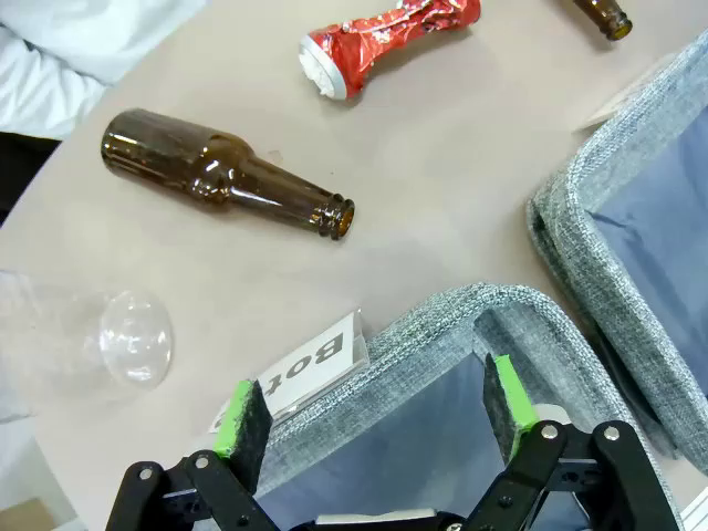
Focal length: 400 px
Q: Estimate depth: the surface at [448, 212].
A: Roughly 24.7 cm from the viewpoint.
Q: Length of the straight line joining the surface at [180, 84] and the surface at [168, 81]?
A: 1.6 cm or so.
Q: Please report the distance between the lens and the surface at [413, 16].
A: About 21.9 cm.
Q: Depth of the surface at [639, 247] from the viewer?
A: The depth is 21.7 cm.
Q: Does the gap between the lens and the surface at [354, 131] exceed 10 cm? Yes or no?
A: Yes
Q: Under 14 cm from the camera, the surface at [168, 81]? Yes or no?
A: No
